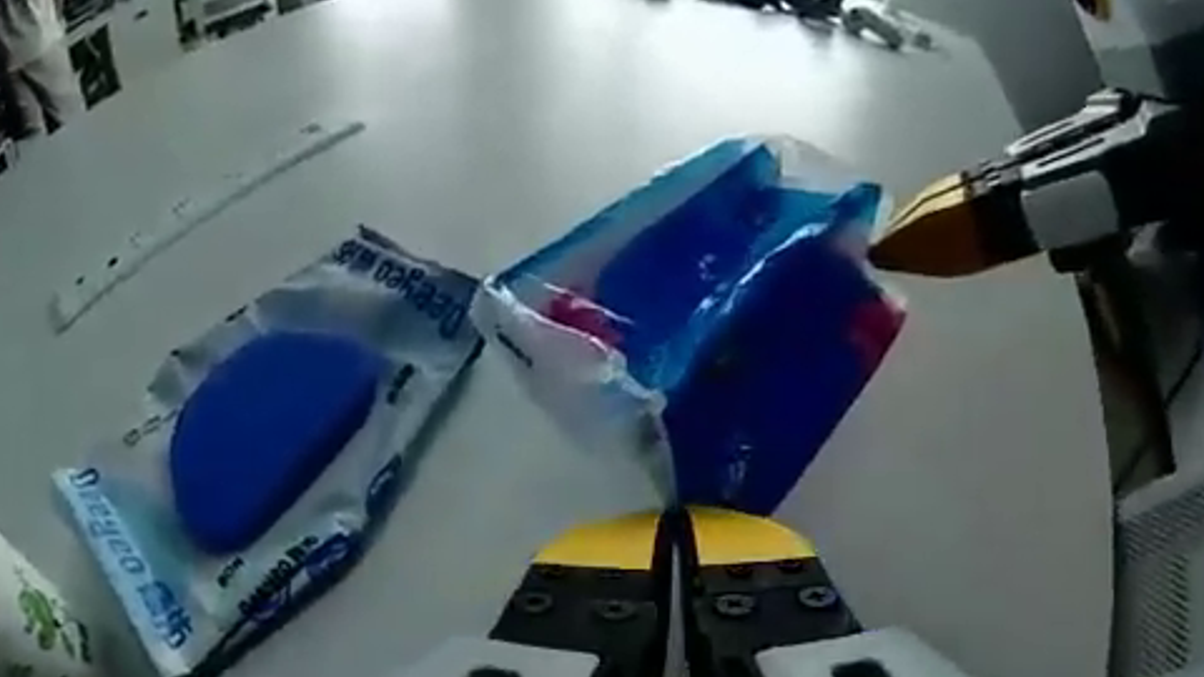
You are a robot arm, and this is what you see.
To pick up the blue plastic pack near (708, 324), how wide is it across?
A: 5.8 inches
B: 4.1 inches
B
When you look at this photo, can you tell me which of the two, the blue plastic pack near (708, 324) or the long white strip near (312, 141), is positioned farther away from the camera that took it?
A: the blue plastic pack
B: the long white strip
B
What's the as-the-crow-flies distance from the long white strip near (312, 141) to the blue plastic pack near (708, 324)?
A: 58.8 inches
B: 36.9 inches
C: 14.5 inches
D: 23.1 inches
C
